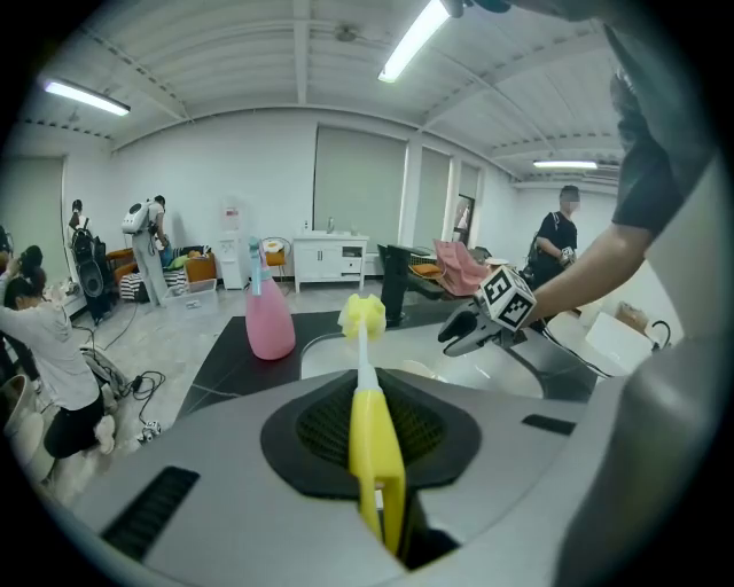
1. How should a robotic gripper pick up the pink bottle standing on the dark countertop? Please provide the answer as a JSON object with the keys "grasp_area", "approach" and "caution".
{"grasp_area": "the narrower upper part of the body, below the spray head", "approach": "from the side, with the jaws closing around the bottle", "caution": "use moderate force, keep the bottle upright and avoid pressing the trigger"}
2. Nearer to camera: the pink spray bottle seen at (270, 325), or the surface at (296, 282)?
the pink spray bottle seen at (270, 325)
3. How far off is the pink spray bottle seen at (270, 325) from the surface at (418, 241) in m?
about 3.35 meters
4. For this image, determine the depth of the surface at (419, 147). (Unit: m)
about 2.46 meters
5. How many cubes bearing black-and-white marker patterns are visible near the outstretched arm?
There is one such cube.
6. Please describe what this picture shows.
The picture shows a fisheye view from a gripper holding a yellow-handled tool with a fluffy yellow head, facing a dark countertop with a white basin and a pink bottle, while several people work in a white-walled room behind it.
